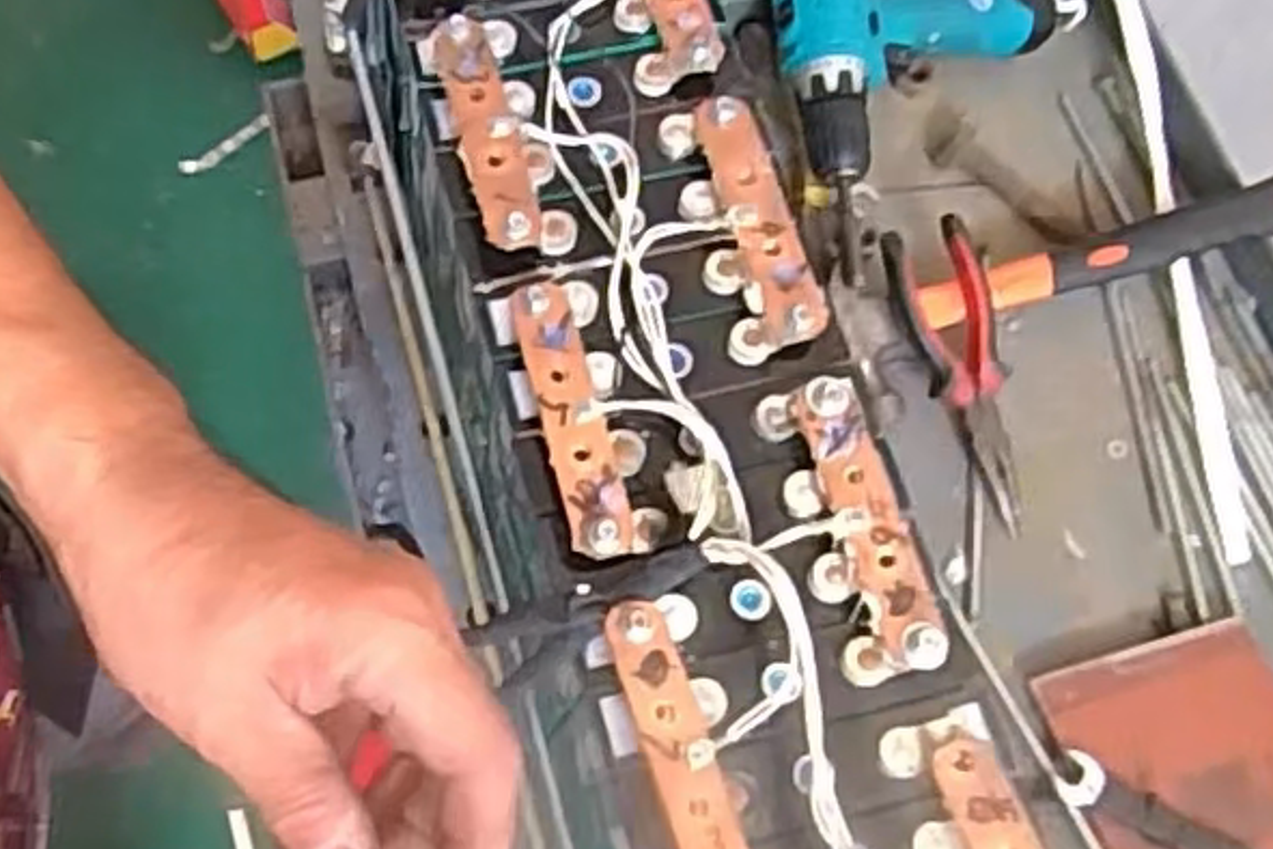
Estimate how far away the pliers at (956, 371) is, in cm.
78.6
